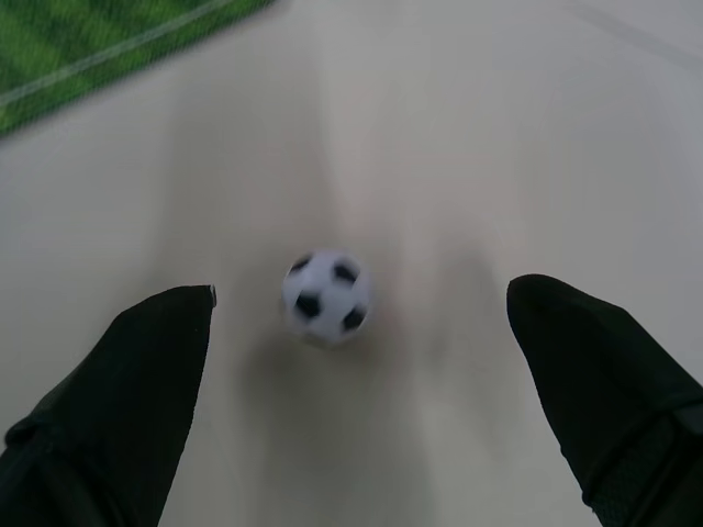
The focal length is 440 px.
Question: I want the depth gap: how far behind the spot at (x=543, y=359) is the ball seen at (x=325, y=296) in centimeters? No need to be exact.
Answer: Something like 3 cm.

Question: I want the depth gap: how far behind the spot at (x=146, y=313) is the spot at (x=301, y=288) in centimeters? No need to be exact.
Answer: Something like 4 cm.

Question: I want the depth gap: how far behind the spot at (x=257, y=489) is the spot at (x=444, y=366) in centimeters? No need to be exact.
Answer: Something like 2 cm.

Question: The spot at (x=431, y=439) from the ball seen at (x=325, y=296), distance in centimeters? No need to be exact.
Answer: Roughly 5 cm in a straight line.

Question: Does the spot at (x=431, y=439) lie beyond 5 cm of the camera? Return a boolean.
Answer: True

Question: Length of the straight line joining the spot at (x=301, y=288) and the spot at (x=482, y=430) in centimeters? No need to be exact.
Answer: It's about 6 cm.

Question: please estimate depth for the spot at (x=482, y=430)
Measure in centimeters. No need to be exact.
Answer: Maybe 11 cm.

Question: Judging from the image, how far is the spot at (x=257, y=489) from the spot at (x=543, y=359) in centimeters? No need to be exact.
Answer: They're about 7 cm apart.

